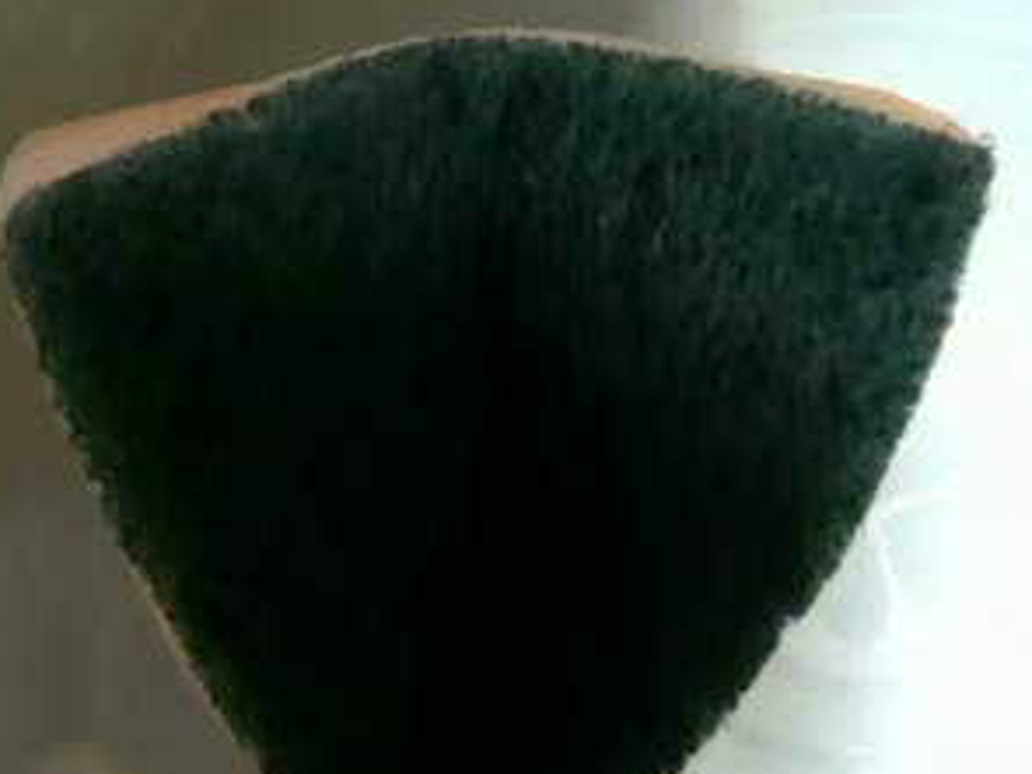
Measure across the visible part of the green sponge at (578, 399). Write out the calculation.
Physical size ≈ 4.7 cm
Endpoints: (415, 42), (722, 715)
Size in pixels = sqrt((722 - 415)^2 + (715 - 42)^2) = 740 px
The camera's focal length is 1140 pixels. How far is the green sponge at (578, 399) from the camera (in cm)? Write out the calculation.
Distance = focal length * physical size / size in pixels = 1140 * 4.7 / 740 = 7.2 cm
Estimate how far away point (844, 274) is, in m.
0.069
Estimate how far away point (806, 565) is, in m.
0.073
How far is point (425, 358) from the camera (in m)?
0.073
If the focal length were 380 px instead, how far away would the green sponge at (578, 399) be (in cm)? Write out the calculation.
Distance = focal length * physical size / size in pixels = 380 * 4.7 / 740 = 2.4 cm
